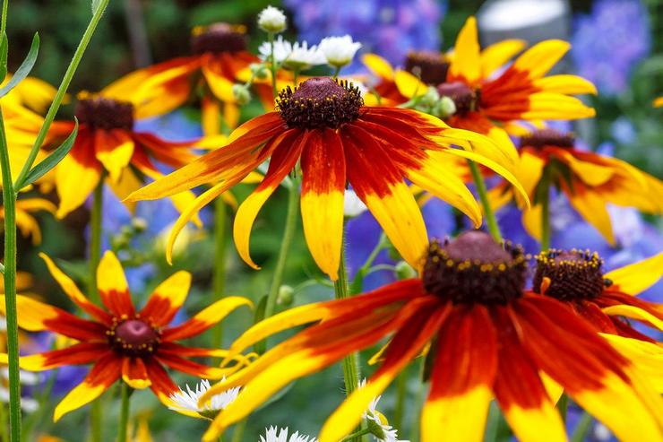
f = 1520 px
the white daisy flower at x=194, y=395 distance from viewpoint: 38.2 centimetres
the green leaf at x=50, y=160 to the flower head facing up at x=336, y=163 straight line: 6.9 centimetres
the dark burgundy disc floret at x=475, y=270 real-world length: 2.2 centimetres
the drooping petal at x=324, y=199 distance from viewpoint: 35.7 centimetres
